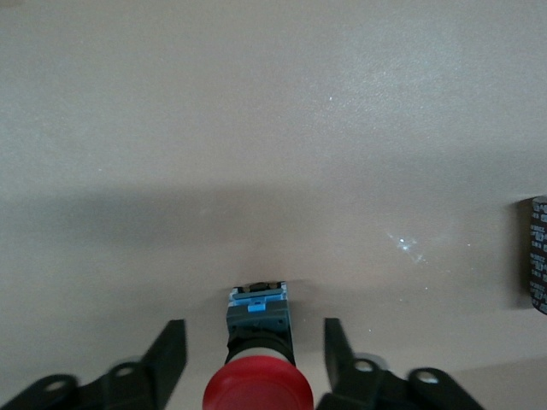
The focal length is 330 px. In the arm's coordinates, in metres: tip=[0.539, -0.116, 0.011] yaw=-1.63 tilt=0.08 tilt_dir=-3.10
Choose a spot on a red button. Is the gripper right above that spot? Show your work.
Red button: pixel (256, 389)
Where the gripper would land: (257, 312)
Offset right in the picture ≈ 0.003 m
Offset up in the picture ≈ 0.012 m (as if seen from straight overhead; perspective puts the point's pixel below the landing spot)
Picture right, in the arm's axes = (cos(yaw), sin(yaw)) = (cos(-1.63), sin(-1.63)) = (-0.059, -0.998)
Picture up, in the arm's axes = (-sin(yaw), cos(yaw)) = (0.998, -0.059)
Move = offset right × picture right + offset up × picture up = 0.003 × (-0.059, -0.998) + 0.012 × (0.998, -0.059) = (0.012, -0.004) m
Goal = tip + move = (0.539, -0.116) + (0.012, -0.004) = (0.551, -0.120) m
Distance to move = √(0.012² + (-0.004)²) = 0.013 m
Lined up (within 0.02 m)? 0.013 < 0.02, so yes
